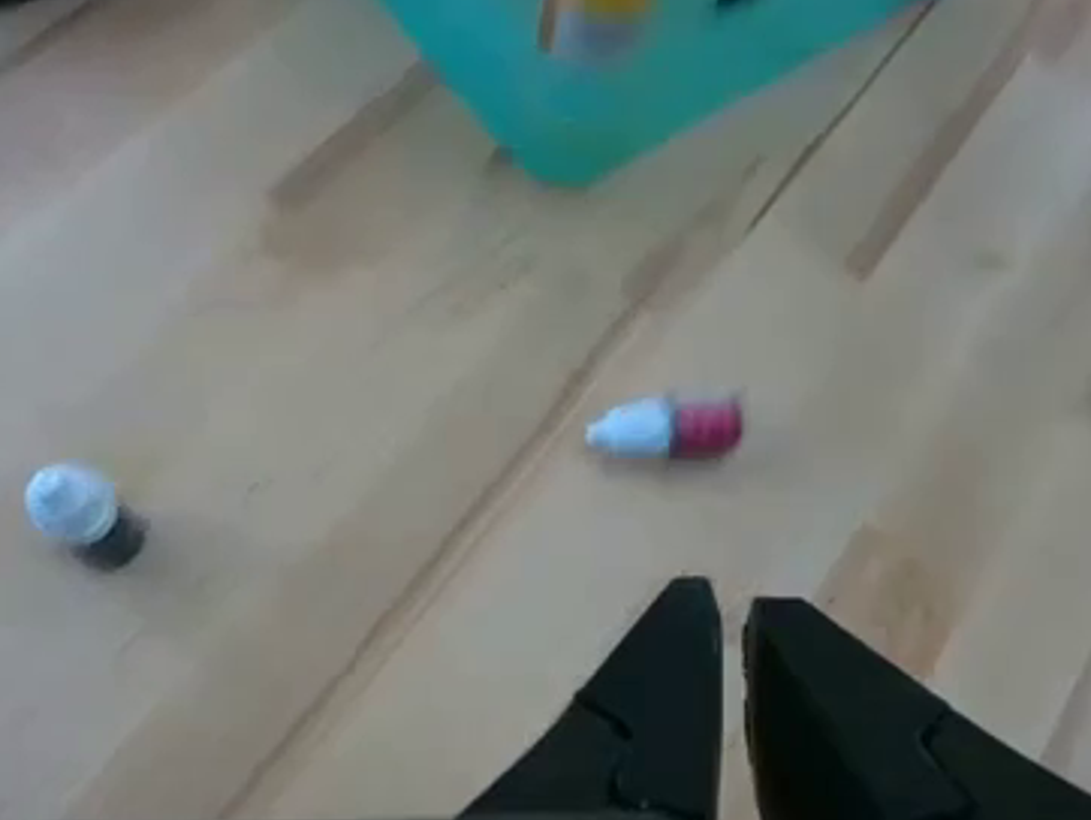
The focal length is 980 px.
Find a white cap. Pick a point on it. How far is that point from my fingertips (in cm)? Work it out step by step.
Where the fingertips would meet: pixel (743, 626), depth ≈ 11.0 cm
White cap: pixel (73, 492), depth ≈ 23.1 cm
Forward = object depth - fingertip depth = 23.1 - 11.0 = 12.1 cm
Right of the fingertips ≈ -14.8 cm
Down from the fingertips ≈ -1.0 cm
Straight-line distance = sqrt(forward^2 + right^2 + down^2) = sqrt(12.1^2 + (-14.8)^2 + (-1.0)^2) = 19.1 cm
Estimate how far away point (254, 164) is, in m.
0.32
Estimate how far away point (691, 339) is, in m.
0.33
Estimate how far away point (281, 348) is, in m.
0.30
